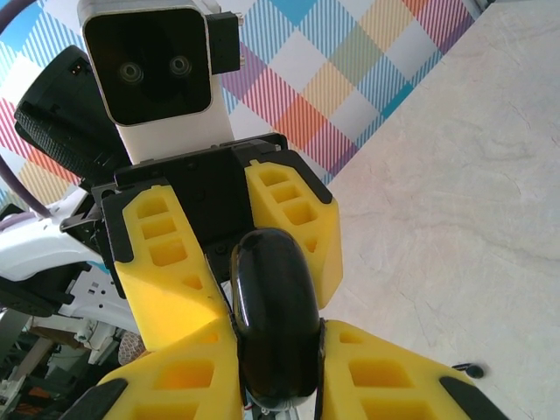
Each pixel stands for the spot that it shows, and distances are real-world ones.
The direct distance between the spot at pixel x=266, y=327 and the spot at pixel x=403, y=94 works out to 31 in.
Checking the spot at pixel x=278, y=96 against the spot at pixel x=100, y=122, the one with less depth is the spot at pixel x=100, y=122.
Of the spot at pixel x=164, y=143 and the spot at pixel x=59, y=183, the camera is closer to the spot at pixel x=164, y=143.
